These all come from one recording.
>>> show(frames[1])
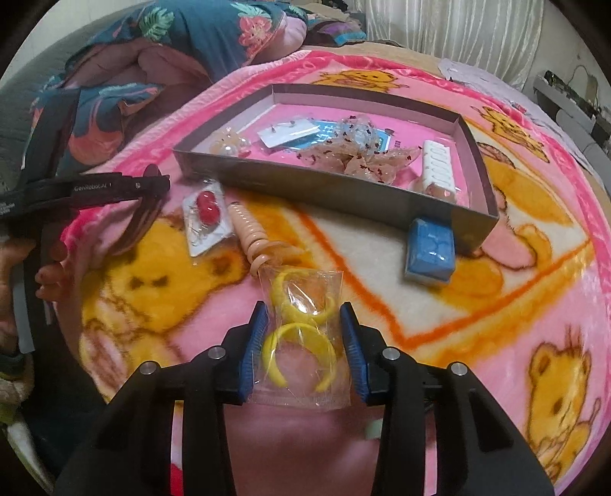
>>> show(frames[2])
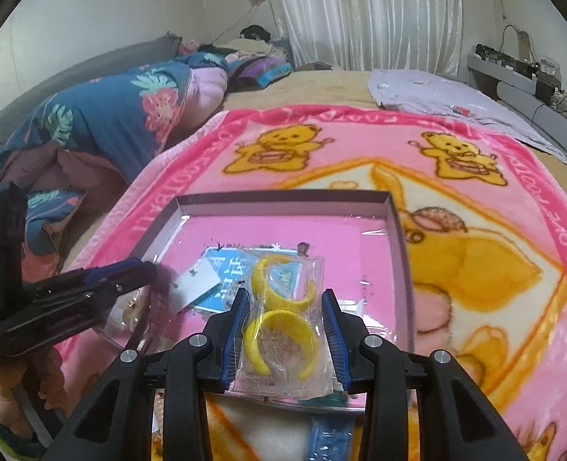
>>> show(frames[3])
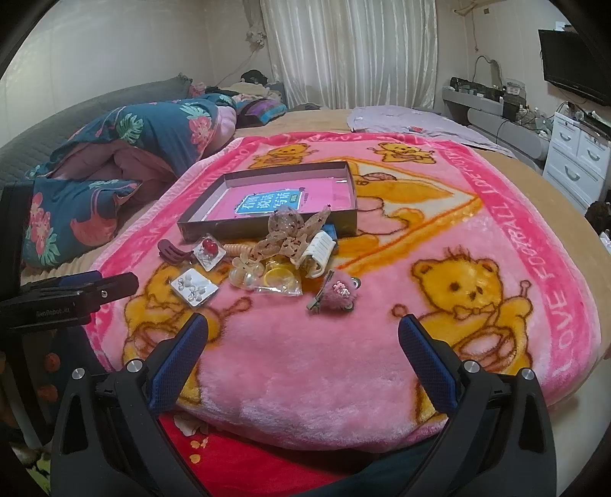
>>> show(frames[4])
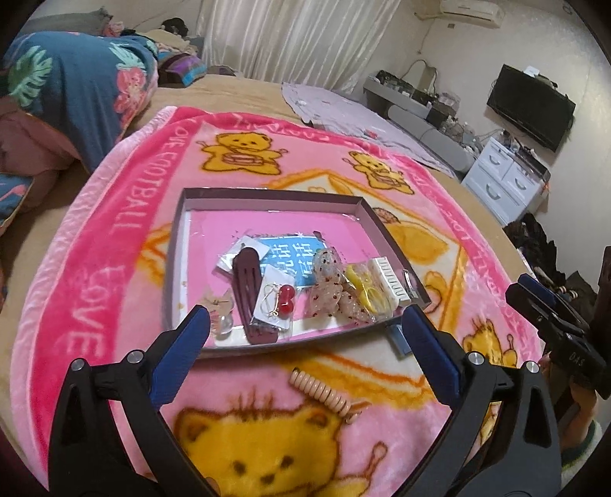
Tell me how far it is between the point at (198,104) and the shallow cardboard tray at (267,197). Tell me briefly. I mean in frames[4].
About 0.649 meters, straight-line.

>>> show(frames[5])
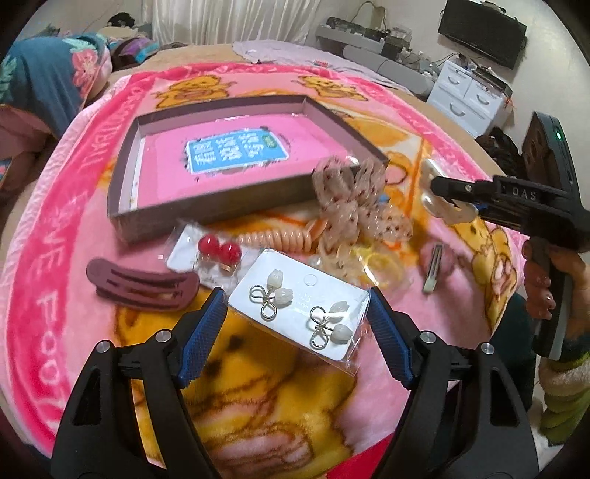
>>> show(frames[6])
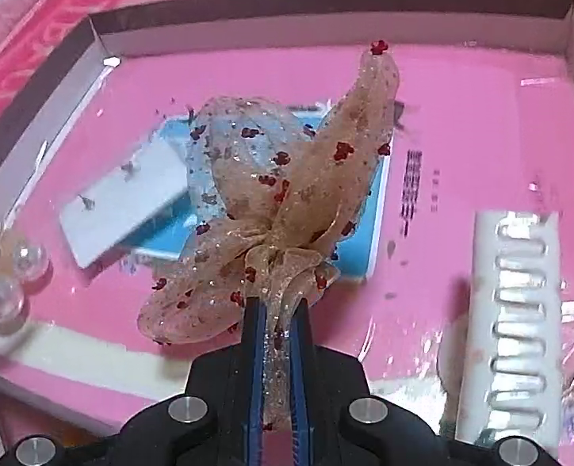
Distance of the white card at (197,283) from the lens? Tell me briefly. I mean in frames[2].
Its depth is about 0.233 meters.

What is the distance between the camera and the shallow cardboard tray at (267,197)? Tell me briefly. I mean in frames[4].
About 0.352 meters.

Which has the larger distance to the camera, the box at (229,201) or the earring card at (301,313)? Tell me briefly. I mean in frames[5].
Farther: the box

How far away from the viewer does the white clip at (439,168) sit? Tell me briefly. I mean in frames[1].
Its depth is about 0.154 meters.

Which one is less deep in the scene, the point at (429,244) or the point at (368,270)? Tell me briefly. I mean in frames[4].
The point at (368,270).

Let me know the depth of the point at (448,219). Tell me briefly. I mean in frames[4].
0.562 meters, roughly.

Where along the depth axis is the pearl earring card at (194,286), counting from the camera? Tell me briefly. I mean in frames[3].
The camera is 0.268 meters from the pearl earring card at (194,286).

